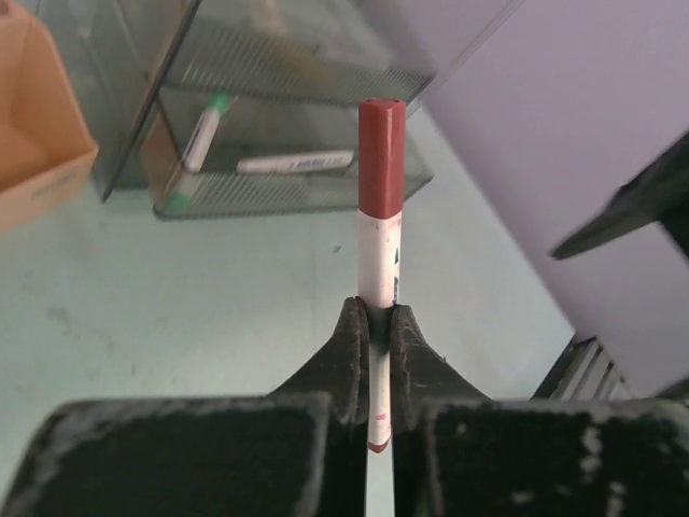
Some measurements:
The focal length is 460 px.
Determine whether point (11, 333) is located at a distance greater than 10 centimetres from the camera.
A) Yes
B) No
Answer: A) Yes
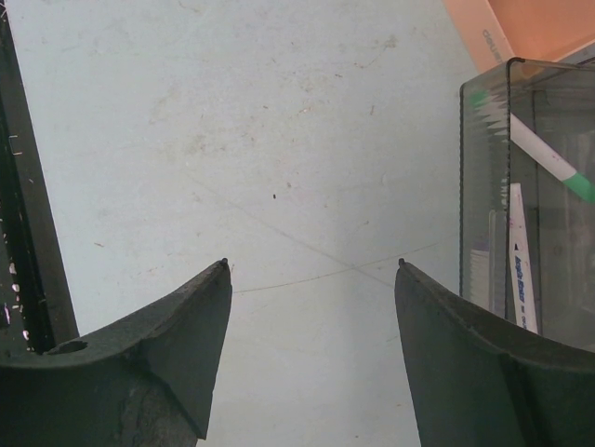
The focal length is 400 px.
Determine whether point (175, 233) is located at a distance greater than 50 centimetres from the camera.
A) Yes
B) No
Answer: B) No
